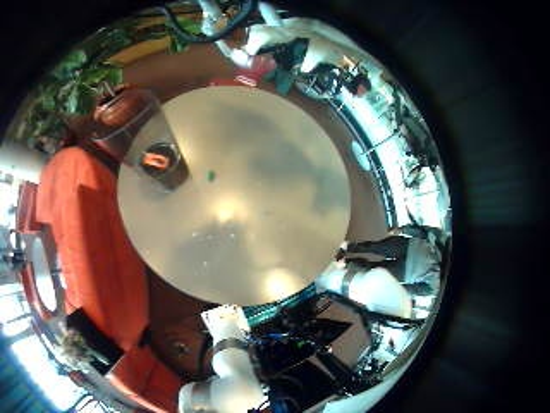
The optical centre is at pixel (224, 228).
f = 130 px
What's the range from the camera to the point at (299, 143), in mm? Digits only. 385
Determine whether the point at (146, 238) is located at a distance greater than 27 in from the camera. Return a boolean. false
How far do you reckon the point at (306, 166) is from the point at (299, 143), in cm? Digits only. 10
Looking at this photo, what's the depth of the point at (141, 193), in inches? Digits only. 14
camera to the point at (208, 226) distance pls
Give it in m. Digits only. 0.35
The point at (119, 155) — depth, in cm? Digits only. 16
